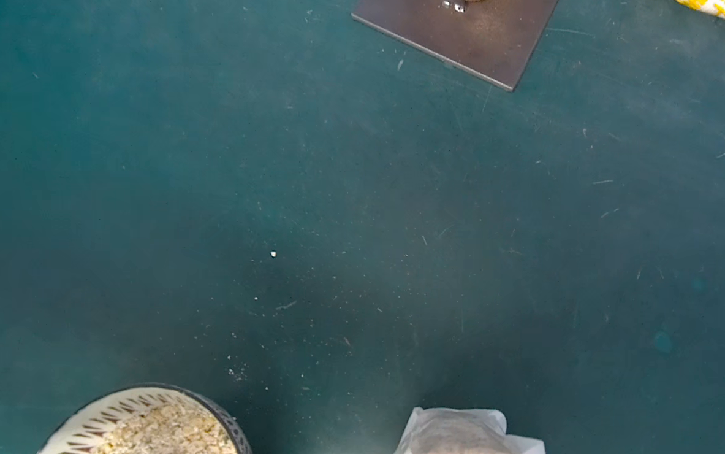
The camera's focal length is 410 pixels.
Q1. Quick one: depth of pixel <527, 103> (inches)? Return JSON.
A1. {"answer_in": 12.2}

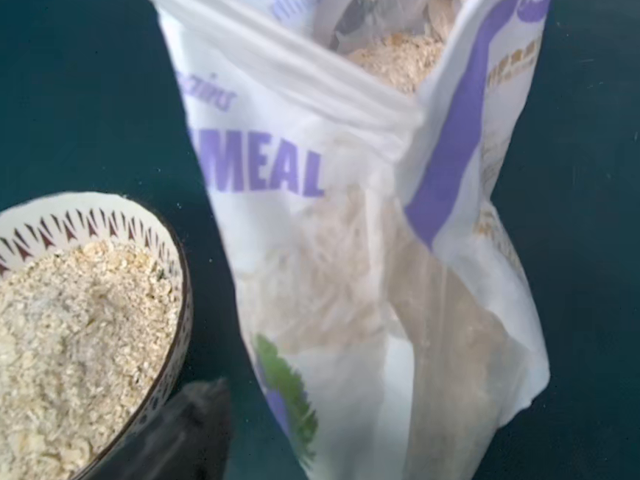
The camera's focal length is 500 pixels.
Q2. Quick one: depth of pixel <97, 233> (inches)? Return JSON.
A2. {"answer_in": 10.2}

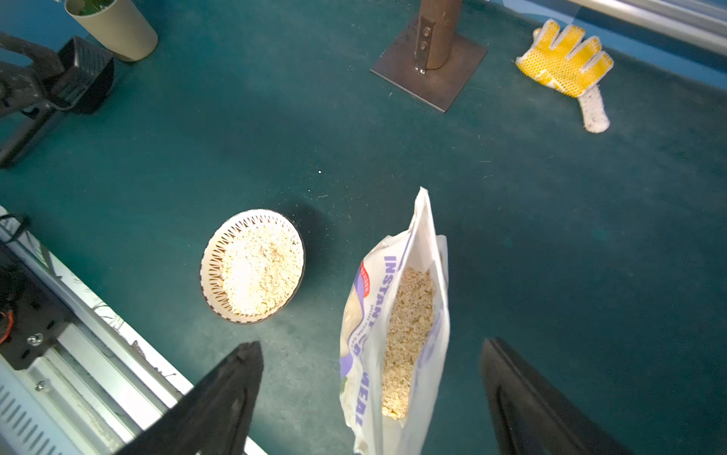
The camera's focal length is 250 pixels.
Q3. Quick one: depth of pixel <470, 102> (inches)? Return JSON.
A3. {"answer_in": 15.9}

